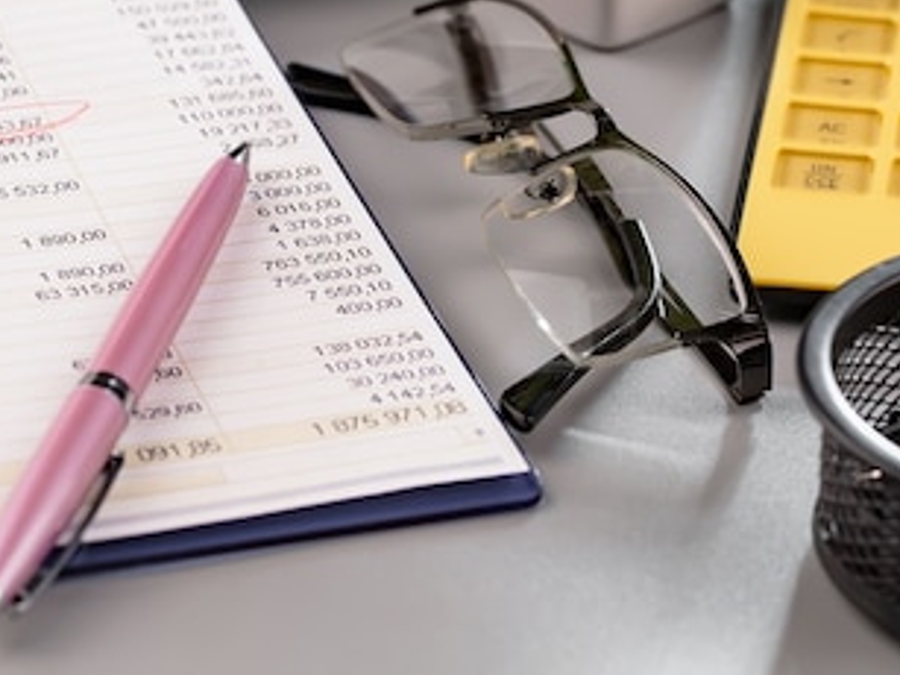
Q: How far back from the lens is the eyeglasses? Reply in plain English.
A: Seen from the camera, the eyeglasses lies at a depth of 0.839 m.
